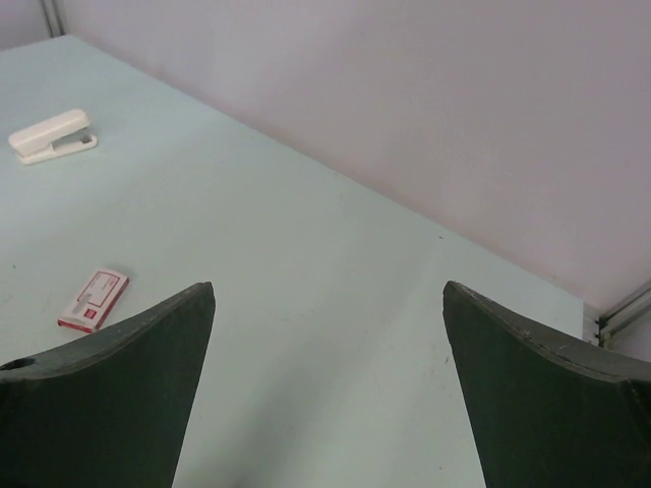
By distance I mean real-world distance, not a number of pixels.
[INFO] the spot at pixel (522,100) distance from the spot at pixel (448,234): 23 centimeters
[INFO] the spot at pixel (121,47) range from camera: 74 centimeters
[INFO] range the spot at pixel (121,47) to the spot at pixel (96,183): 35 centimeters
